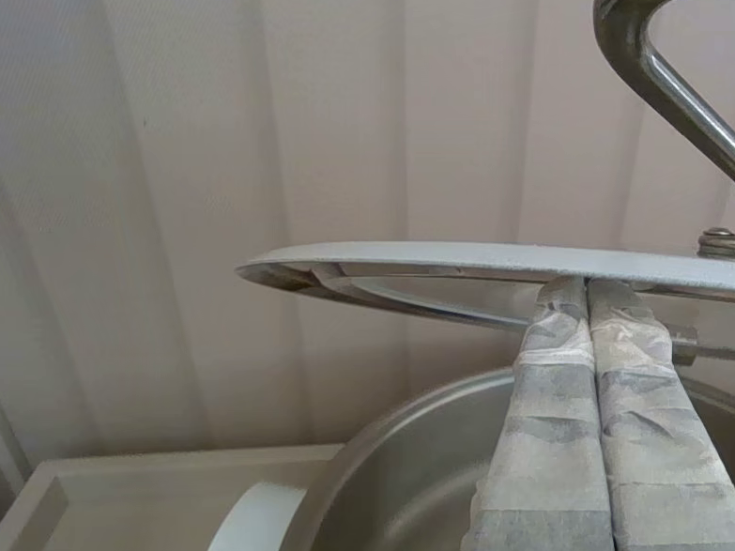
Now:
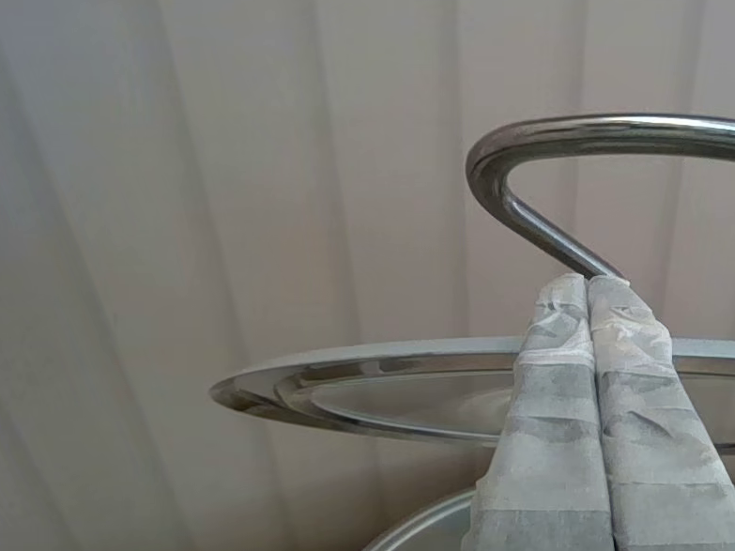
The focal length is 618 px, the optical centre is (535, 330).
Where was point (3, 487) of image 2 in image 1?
[9, 313]
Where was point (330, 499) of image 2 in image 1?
[352, 374]
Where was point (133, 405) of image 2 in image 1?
[155, 234]
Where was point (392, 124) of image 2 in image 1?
out of view
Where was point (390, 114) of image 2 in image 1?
out of view
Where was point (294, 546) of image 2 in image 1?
[308, 423]
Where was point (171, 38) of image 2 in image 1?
out of view
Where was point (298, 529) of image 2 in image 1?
[315, 404]
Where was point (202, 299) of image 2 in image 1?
[241, 117]
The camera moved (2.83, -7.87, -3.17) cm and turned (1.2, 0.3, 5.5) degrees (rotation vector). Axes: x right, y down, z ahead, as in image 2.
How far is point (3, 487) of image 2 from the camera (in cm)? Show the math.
Match in image 1: (9, 313)
Lens distortion: small
Without the rotation = (9, 313) rotated by (-1.2, -0.3, -5.5) degrees = (5, 377)
Disparity in y = 377 - 487 = -110 px
Pixels from centre = 377 - 330 = 47 px
Depth = (focal length * move down - pixels from centre * move ahead) / disparity = (618 * (-7.87) - 47 * (-3.17)) / (-110) = (-4863.66 - (-148.99)) / (-110) = -4714.67 / (-110) = 42.9 cm
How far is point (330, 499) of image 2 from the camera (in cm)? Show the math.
Match in image 1: (352, 374)
Lens distortion: small
Without the rotation = (352, 374) rotated by (-1.2, -0.3, -5.5) degrees = (354, 405)
Disparity in y = 405 - 499 = -94 px
Pixels from centre = 405 - 330 = 75 px
Depth = (focal length * move down - pixels from centre * move ahead) / disparity = (618 * (-7.87) - 75 * (-3.17)) / (-94) = (-4863.66 - (-237.75)) / (-94) = -4625.91 / (-94) = 49.2 cm
